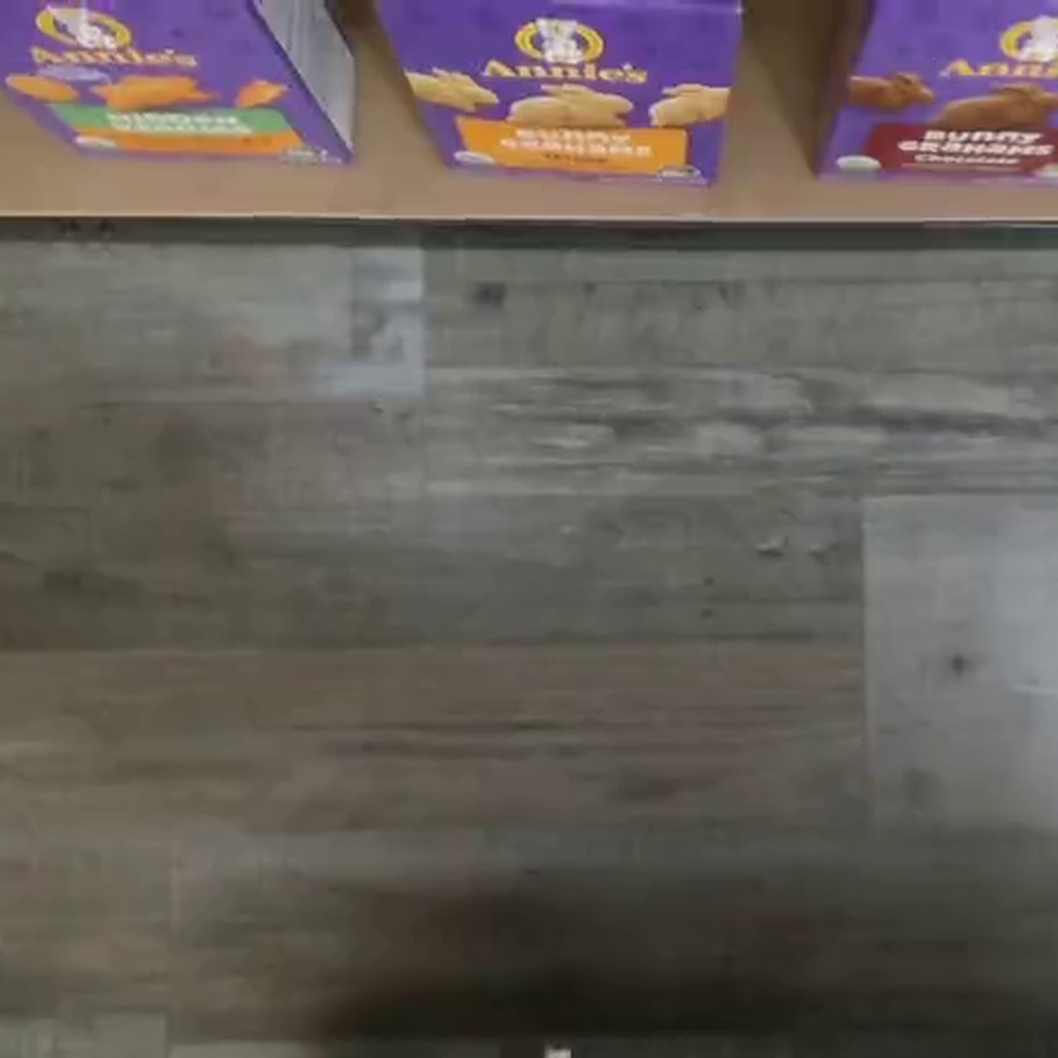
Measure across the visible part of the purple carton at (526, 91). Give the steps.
Actual size ≈ 13.4 cm
Edge pixels: (415, 91), (728, 91)
Size in the image = 728 − 415 = 313 px
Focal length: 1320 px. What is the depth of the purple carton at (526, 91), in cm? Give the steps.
Depth = focal length × actual size / size in the image = 1320 × 13.4 / 313 = 56.5 cm
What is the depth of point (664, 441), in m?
0.747
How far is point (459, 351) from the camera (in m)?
0.749
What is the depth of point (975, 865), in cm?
73.7
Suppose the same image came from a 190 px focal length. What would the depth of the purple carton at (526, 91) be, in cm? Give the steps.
Depth = focal length × actual size / size in the image = 190 × 13.4 / 313 = 8.1 cm
